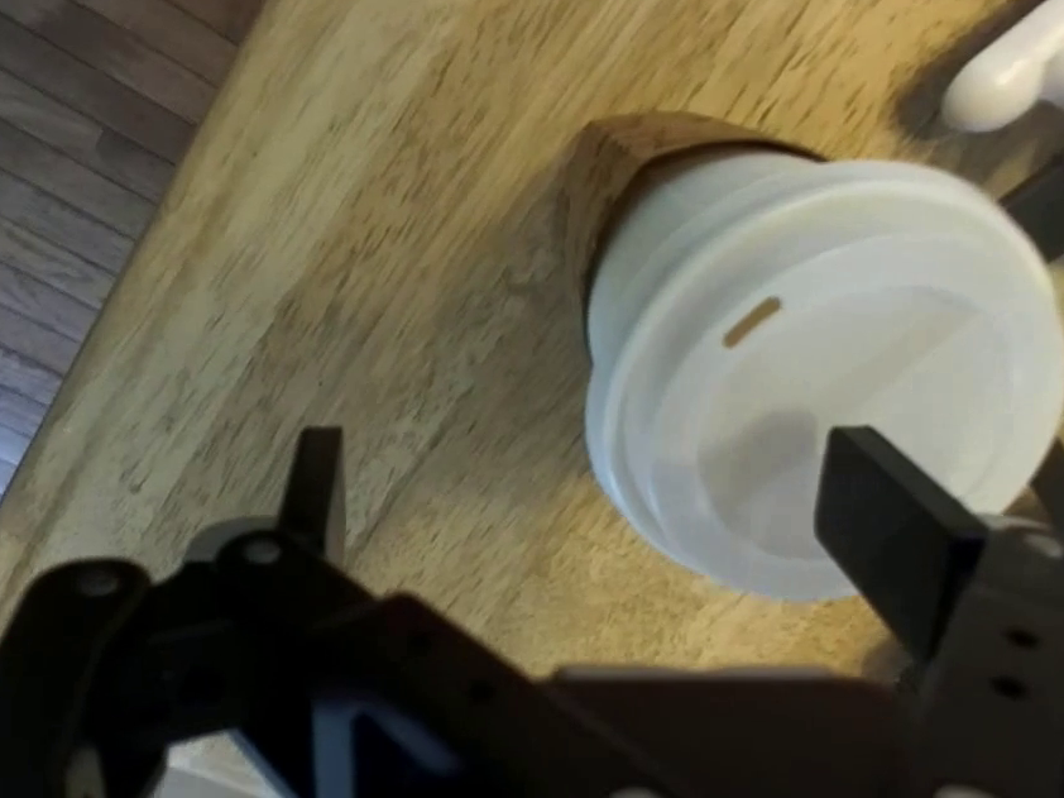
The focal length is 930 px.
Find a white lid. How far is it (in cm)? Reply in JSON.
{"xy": [904, 344], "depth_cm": 15.8}
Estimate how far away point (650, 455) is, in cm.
16.7
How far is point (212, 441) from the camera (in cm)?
30.1
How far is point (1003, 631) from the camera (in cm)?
9.2
